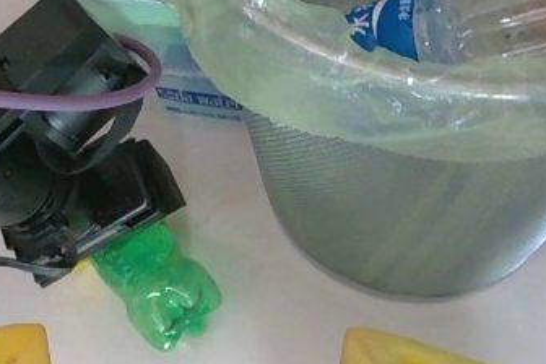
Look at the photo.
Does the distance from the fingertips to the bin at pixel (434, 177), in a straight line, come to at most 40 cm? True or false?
True.
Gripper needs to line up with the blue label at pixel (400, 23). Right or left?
Right.
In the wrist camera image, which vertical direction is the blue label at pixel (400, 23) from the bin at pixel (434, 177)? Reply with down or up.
Up.
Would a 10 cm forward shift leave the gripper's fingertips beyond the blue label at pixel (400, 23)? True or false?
False.
